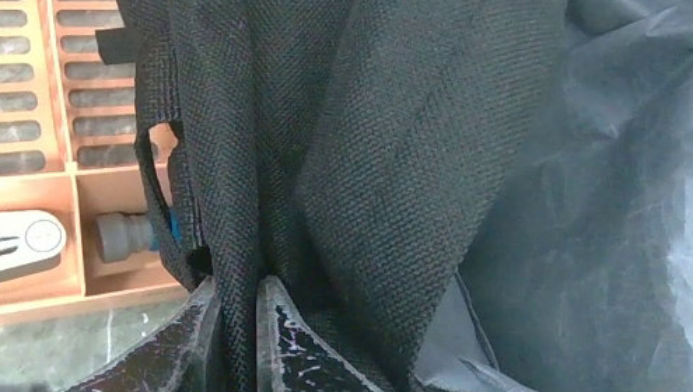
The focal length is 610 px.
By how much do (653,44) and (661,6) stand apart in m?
0.016

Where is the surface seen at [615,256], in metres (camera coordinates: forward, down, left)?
(0.284, 0.027, -0.118)

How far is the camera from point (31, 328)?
0.359 m

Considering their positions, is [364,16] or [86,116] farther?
[86,116]

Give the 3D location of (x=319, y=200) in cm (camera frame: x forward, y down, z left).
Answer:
(14.4, 0.1, 0.7)

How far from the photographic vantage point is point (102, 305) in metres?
0.367

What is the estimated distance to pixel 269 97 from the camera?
0.149m

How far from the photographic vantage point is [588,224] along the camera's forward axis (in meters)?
0.293

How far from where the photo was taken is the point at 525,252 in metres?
0.304

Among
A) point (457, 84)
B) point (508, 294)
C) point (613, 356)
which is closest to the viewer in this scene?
point (457, 84)

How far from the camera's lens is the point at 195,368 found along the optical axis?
84mm

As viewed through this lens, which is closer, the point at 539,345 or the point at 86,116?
the point at 539,345

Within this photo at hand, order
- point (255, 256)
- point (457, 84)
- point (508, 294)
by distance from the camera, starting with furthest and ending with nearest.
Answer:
point (508, 294) > point (457, 84) > point (255, 256)

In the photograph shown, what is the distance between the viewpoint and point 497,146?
0.480 feet

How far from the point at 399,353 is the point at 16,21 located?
0.419m

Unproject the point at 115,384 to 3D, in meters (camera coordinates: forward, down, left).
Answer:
(0.076, 0.025, 0.031)

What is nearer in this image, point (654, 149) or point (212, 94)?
point (212, 94)

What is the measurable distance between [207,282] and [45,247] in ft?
0.818

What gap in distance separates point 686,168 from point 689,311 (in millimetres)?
61

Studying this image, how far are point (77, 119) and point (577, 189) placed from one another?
33.2 cm

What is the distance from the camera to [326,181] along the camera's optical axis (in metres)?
0.144

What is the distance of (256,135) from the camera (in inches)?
5.75
